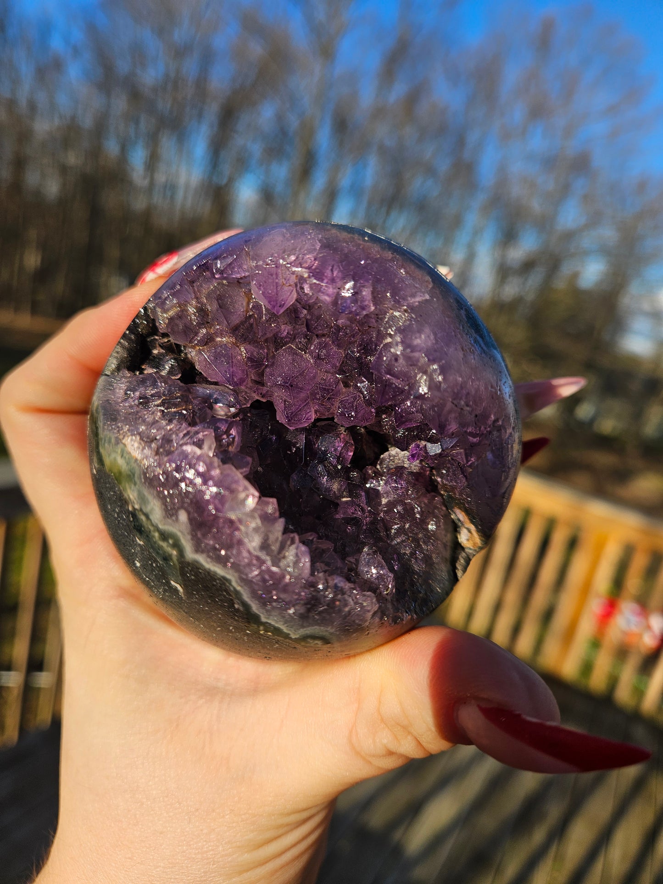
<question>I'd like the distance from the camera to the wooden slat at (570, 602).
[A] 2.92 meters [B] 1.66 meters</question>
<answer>[A]</answer>
